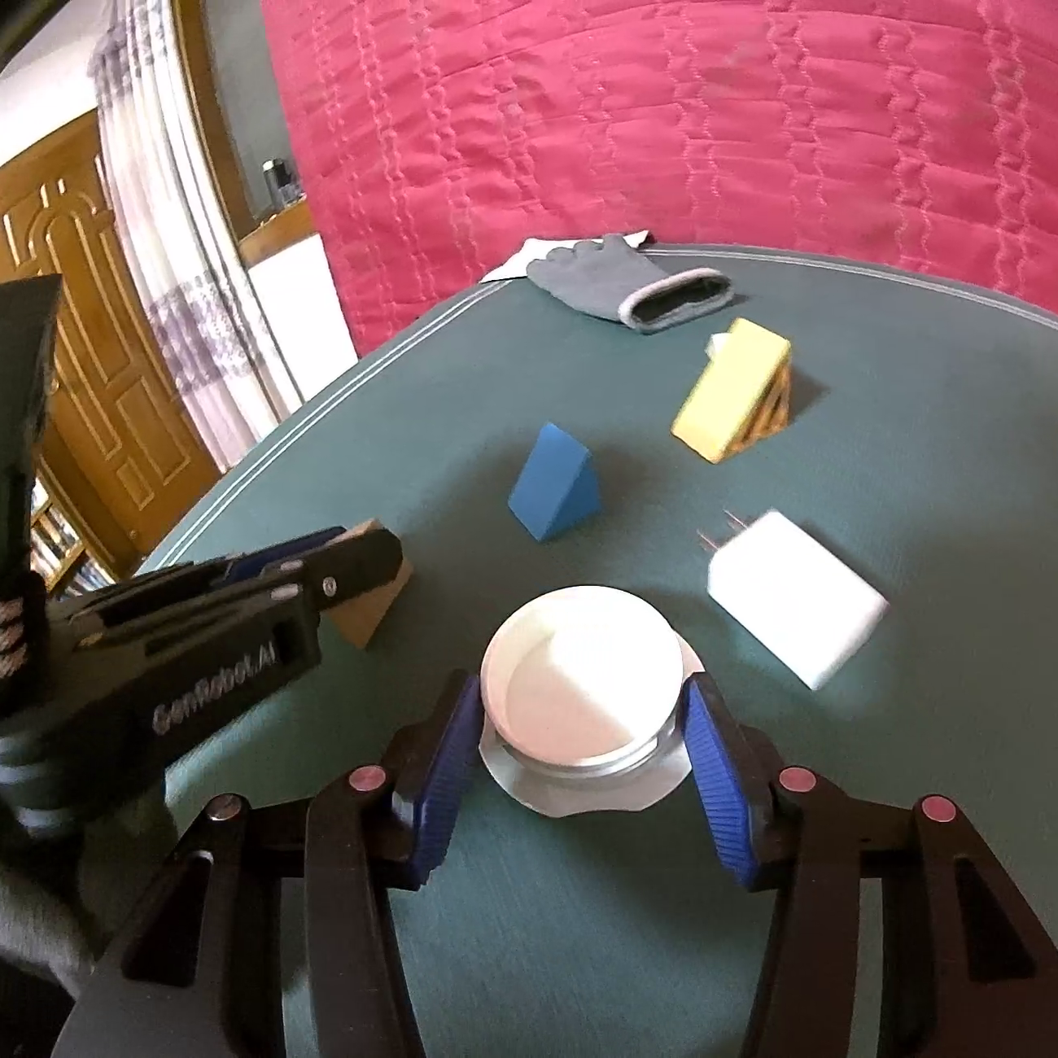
what is distance of the blue block at (557, 494) to the camera
[a] 829mm
[b] 383mm
[c] 1793mm
[d] 177mm
[d] 177mm
Please identify which of the grey glove at (607, 281) and the white paper at (517, 269) is nearest the camera.
[a] the white paper
[b] the grey glove
[b] the grey glove
Quick check: the blue block at (557, 494) wider than 52mm?
[a] Yes
[b] No
[b] No
